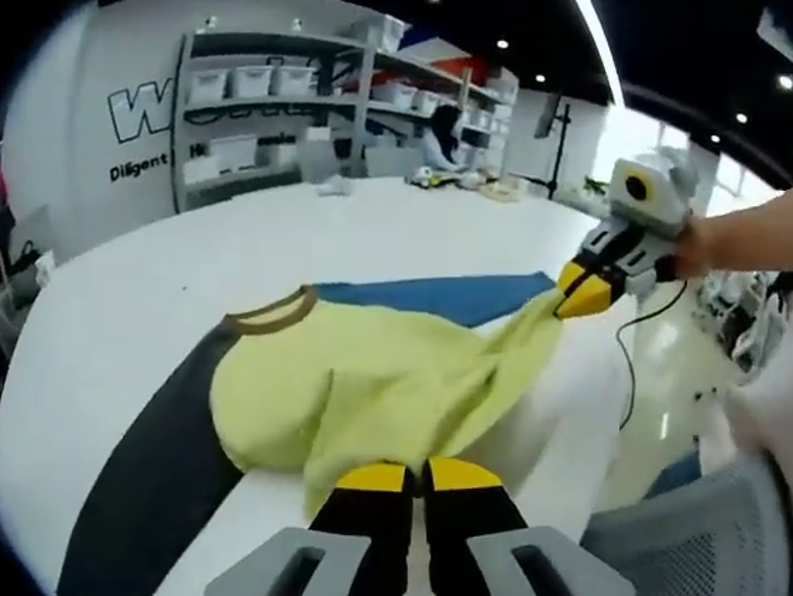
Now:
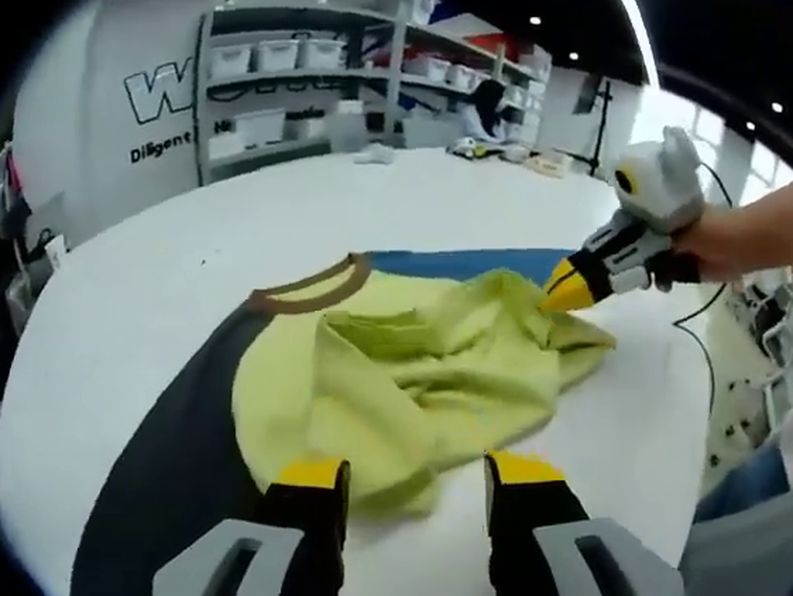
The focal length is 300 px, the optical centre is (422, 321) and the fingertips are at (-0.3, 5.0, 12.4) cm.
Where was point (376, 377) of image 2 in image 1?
[325, 392]
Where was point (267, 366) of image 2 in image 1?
[236, 380]
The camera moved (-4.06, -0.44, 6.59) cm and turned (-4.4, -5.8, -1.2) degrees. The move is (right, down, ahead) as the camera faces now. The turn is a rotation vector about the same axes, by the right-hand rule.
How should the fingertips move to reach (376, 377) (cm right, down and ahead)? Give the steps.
Same point in image 1: (325, 392)
Lens distortion: too large to triangulate
Depth ≈ 16.6 cm
Right of the camera = (x - centre x) × depth / focal length = (376 - 422) × 16.6 / 300 = -2.5 cm
Down from the camera = (y - centre y) × depth / focal length = (377 - 321) × 16.6 / 300 = 3.1 cm
Offset = (right, down, depth) - fingertips = (-2.5, 3.1, 16.6) - (-0.3, 5.0, 12.4) = (-2.2, -1.9, 4.2) cm
Between the fingers? no
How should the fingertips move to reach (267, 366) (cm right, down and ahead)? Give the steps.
Same point in image 1: (236, 380)
Lens distortion: too large to triangulate
Depth ≈ 20.5 cm
Right of the camera ≈ -11.8 cm
Down from the camera ≈ 3.5 cm
Offset = (right, down, depth) - fingertips = (-11.8, 3.5, 20.5) - (-0.3, 5.0, 12.4) = (-11.5, -1.5, 8.1) cm
Between the fingers? no
